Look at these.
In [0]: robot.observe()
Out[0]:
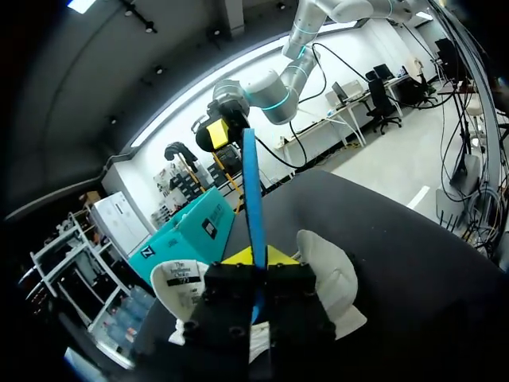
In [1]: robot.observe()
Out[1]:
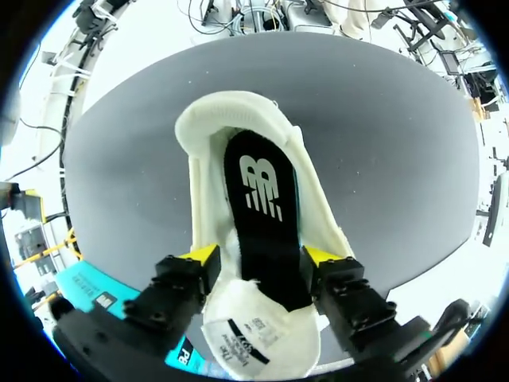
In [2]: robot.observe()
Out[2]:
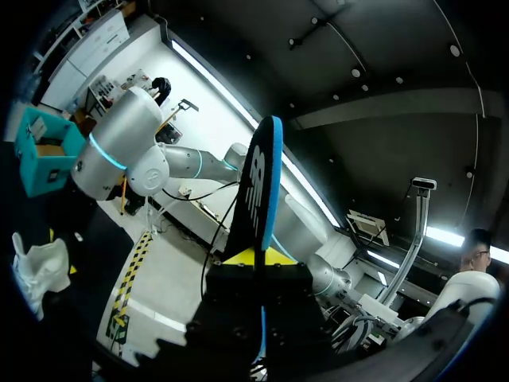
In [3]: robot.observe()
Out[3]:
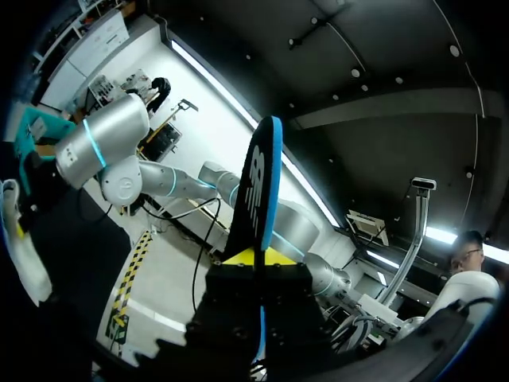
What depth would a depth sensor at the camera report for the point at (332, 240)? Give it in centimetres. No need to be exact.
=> 438
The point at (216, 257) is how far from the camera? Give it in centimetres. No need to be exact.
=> 324
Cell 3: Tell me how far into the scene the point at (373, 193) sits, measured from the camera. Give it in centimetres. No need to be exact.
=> 306
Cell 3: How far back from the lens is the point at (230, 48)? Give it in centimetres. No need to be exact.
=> 244
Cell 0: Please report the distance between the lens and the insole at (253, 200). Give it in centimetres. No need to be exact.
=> 10
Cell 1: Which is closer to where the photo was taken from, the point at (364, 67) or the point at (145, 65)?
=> point at (364, 67)
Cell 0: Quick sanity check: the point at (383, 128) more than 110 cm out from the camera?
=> Yes.
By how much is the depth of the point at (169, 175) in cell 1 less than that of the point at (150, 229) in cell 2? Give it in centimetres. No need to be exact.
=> 191
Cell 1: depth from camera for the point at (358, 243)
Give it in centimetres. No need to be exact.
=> 18
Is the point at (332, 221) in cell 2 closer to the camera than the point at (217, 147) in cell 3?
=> No.
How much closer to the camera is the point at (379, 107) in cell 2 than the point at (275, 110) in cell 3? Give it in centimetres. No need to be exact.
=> 164
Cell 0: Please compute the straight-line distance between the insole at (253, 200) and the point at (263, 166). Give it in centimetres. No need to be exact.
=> 320
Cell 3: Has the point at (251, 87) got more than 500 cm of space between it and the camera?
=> No.
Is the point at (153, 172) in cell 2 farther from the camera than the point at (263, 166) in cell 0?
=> No.
